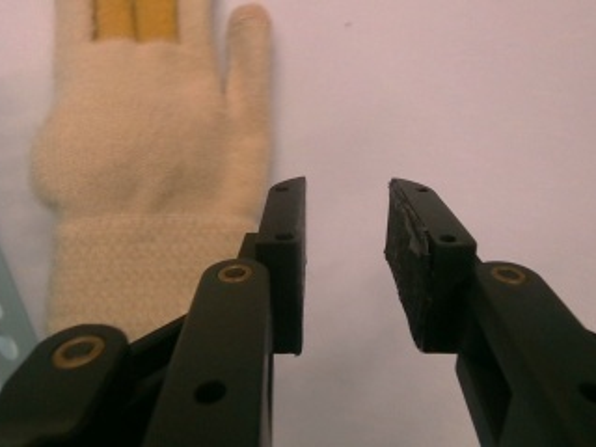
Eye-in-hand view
How much more remote from the camera is the spot at pixel [541, 30] than the spot at pixel [233, 202] in inches? Round it.
2 inches
How much more remote from the camera is the spot at pixel [140, 291] than the spot at pixel [120, 351] in inches? Round it.
4 inches
How much more remote from the camera is the spot at pixel [371, 388] than the spot at pixel [526, 280] in inches? Round it.
4 inches
If you stretched a string from the spot at pixel [140, 291] straight to the spot at pixel [582, 73], how long would it be in inches? Round it.
10 inches
i need the depth for the spot at pixel [582, 73]
(in inches) Round it.
8 inches
dist the spot at pixel [120, 351] to the spot at pixel [233, 202] in inches? Round it.
4 inches
Measure the spot at pixel [371, 388] to the spot at pixel [541, 30], straight line. (in inches) Round it.
9 inches
